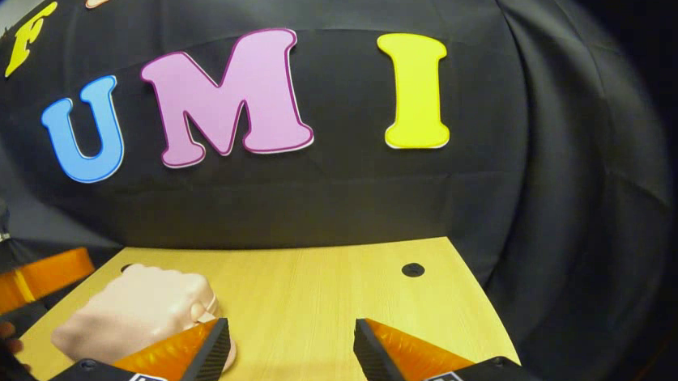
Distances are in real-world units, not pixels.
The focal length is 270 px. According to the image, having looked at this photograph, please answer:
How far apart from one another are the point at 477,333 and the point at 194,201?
0.730m

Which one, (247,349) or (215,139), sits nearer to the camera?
(247,349)

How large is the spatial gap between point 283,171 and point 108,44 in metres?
0.613

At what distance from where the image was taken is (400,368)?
8.4cm

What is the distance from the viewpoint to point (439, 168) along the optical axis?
0.611m

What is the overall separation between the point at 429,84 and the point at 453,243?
19.60 inches

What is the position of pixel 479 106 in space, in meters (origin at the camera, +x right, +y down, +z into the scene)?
(0.359, -0.238, 0.552)

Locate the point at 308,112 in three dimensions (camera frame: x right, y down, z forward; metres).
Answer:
(-0.058, -0.186, 0.518)

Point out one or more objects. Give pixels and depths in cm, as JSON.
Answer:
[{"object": "pale wooden table", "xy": [316, 301], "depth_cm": 50.4}, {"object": "draped black cloth wall", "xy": [292, 204], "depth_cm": 62.0}]

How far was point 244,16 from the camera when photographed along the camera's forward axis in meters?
0.410

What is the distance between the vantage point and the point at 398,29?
0.462 m

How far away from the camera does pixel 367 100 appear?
523 millimetres

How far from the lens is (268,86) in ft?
1.578

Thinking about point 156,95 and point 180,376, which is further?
point 156,95

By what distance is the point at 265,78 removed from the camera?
1.550ft

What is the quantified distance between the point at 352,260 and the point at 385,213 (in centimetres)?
15.8

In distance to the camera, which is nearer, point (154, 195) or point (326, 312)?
point (326, 312)

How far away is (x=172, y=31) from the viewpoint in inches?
15.37
